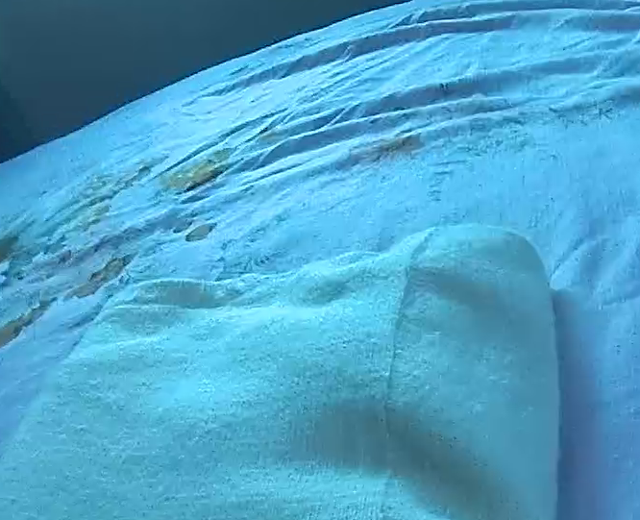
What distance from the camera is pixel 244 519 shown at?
154 millimetres

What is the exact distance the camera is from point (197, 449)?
183 mm

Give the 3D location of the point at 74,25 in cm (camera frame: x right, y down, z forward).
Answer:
(-66.7, -66.8, 182.0)

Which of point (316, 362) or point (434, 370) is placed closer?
point (434, 370)

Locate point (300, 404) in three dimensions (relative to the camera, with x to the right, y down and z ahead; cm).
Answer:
(-0.5, 3.7, 18.1)

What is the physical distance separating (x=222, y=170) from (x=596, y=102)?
27.7cm

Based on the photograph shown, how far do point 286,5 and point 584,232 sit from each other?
159.6 centimetres

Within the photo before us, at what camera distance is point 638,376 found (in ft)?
0.639

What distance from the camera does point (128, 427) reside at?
21.8 cm

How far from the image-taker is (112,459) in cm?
19.7

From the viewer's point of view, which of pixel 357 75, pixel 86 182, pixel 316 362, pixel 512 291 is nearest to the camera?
pixel 316 362

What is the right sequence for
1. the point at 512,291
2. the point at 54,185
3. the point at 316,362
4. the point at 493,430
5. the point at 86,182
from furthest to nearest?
1. the point at 54,185
2. the point at 86,182
3. the point at 512,291
4. the point at 316,362
5. the point at 493,430

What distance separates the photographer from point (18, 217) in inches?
31.15

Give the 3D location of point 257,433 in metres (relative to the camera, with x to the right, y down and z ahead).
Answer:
(-0.016, 0.043, 0.179)

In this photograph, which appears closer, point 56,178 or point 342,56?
point 342,56

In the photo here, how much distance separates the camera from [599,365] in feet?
0.672

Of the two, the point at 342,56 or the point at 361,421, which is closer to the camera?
the point at 361,421

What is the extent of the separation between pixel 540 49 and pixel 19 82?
1744 millimetres

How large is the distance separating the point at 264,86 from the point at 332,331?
626 millimetres

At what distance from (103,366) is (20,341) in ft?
0.575

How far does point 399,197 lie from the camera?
1.191 ft

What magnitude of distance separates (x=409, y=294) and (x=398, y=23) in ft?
2.140

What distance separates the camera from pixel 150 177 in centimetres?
61.9
